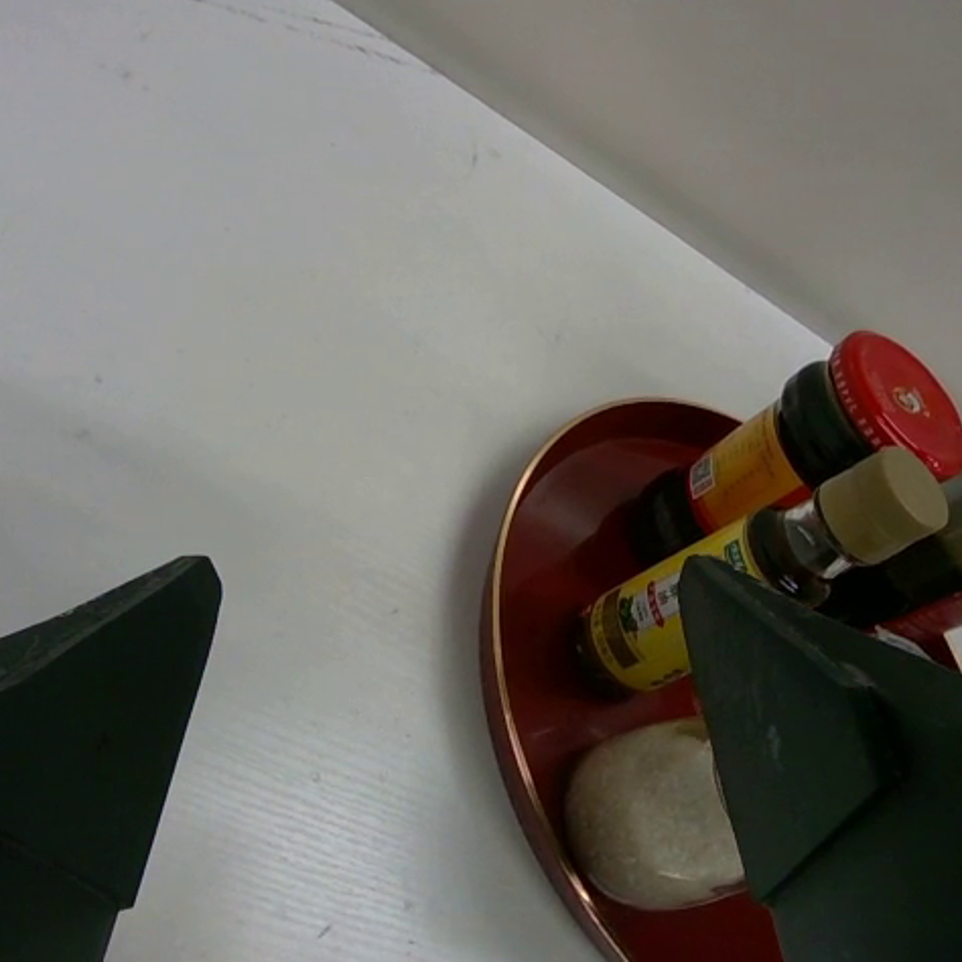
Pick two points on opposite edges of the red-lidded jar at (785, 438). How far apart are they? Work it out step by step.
Physical span ~ 12.2 cm
Edge pixels: (661, 475), (946, 392)
Apparent span = sqrt((946 - 661)**2 + (475 - 392)**2) = 297 px
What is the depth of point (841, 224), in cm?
56.8
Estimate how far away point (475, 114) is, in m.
0.512
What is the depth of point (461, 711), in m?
0.299
